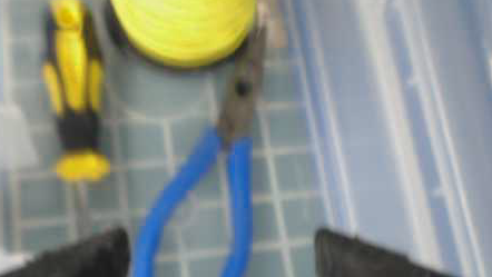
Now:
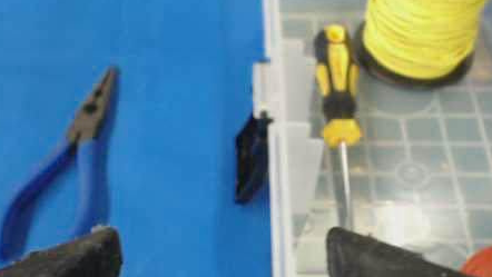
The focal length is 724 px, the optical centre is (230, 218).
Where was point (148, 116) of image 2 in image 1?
out of view
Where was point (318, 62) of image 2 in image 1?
[44, 58]
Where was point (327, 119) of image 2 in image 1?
[62, 146]
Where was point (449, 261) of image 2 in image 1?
out of view
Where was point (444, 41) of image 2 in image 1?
[209, 28]
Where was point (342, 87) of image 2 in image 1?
[79, 100]
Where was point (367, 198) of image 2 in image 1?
hidden
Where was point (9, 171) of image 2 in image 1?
out of view
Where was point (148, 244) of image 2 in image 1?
out of view
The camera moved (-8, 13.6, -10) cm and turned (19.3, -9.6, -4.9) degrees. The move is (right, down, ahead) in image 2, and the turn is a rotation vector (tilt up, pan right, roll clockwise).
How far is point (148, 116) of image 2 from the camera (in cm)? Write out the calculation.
In image 1: out of view, so can't triangulate
Depth ≈ 45.8 cm
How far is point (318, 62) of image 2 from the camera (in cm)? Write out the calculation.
In image 1: (44, 58)
Lens distortion: small
Without the rotation = (44, 58) rotated by (-19.3, 9.6, 4.9) degrees = (176, 297)
Parallax in y = 297 - 62 = 235 px
Pixels from centre = 297 - 218 = 79 px
Depth = (focal length × move down - pixels from centre × move ahead) / parallax = (724 × 13.6 - 79 × (-10)) / 235 = (9846.4 - (-790)) / 235 = 10636.4 / 235 = 45.3 cm
